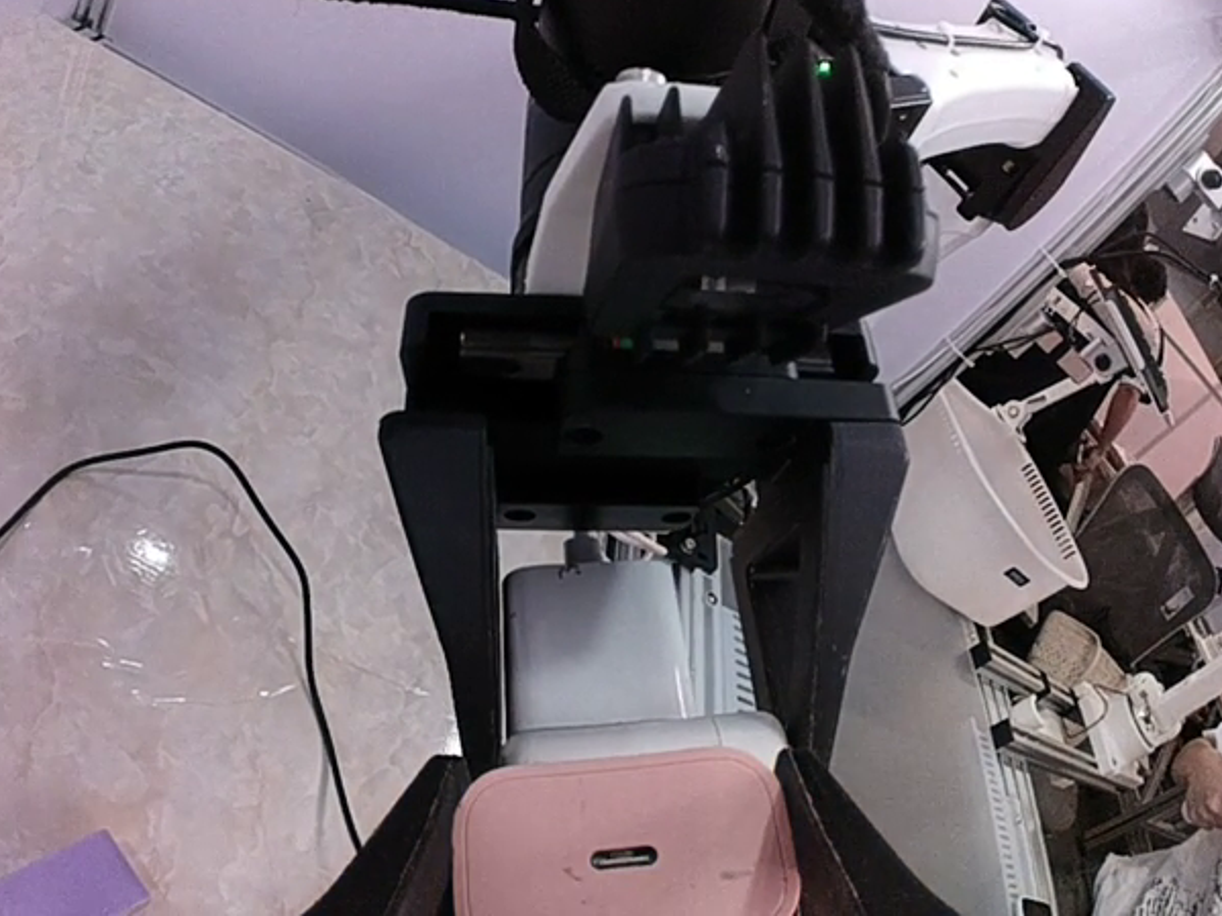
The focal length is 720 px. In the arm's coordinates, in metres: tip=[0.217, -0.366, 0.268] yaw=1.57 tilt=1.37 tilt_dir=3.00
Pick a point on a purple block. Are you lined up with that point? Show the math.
Purple block: pixel (84, 880)
Going straight down, the gripper lands at: (618, 784)
Gap right in the image ≈ -0.081 m
Gap up in the image ≈ -0.011 m
Image right, in the arm's axes = (cos(yaw), sin(yaw)) = (cos(1.57), sin(1.57)) = (0.001, 1.000)
Image up, in the arm's axes = (-sin(yaw), cos(yaw)) = (-1.000, 0.001)
Move = gap right × image right + gap up × image up = -0.081 × (0.001, 1.000) + (-0.011) × (-1.000, 0.001) = (0.011, -0.081) m
Goal = tip + move = (0.217, -0.366) + (0.011, -0.081) = (0.228, -0.447) m
Length of the move = √(0.011² + (-0.081)²) = 0.082 m
Lined up (within 0.02 m)? 0.082 ≥ 0.02, so no
